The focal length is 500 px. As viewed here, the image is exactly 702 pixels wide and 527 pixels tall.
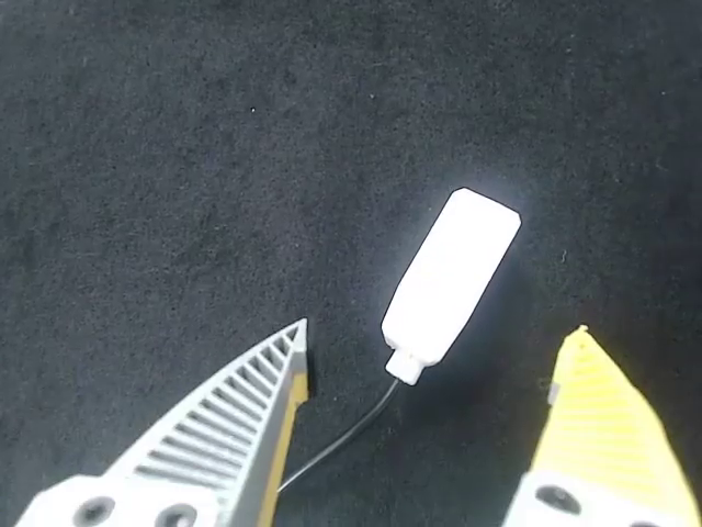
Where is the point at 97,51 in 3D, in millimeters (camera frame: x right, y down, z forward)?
(-99, -84, 204)

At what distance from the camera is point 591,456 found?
80mm

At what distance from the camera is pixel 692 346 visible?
5.89 inches

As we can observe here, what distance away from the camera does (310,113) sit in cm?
18.4

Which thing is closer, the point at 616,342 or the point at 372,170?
the point at 616,342

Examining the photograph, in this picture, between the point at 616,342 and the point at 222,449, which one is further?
the point at 616,342

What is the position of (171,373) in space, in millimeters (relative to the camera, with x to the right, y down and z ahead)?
(-57, 40, 170)

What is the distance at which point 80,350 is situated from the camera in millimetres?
177

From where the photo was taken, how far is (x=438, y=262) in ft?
0.443

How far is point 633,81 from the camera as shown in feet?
0.557

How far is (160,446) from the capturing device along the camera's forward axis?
8.5 centimetres

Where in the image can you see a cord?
(360, 426)

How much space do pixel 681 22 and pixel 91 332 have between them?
0.233 m

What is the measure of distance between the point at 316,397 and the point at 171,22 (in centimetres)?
15.7

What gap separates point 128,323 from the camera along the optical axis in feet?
0.579

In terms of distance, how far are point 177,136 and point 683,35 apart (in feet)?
0.603

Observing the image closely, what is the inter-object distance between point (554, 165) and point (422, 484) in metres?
0.111
